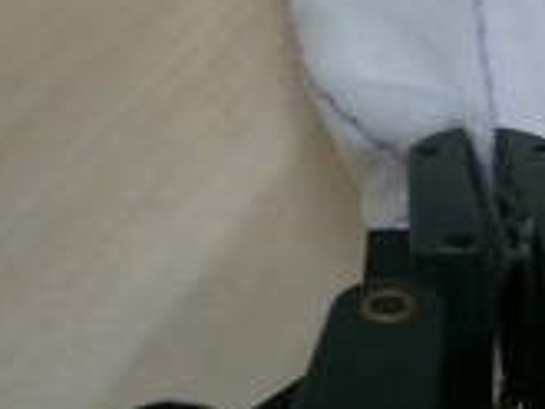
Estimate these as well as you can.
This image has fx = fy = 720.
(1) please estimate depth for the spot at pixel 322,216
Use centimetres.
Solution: 12.5 centimetres.
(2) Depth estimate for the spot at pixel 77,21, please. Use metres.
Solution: 0.142 metres.
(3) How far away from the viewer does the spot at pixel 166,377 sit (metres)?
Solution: 0.117 metres.
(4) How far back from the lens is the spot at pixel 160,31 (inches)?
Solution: 5.6 inches.
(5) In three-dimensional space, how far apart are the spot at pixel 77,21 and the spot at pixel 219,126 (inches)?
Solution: 1.4 inches.
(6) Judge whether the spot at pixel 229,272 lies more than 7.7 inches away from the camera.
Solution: No.
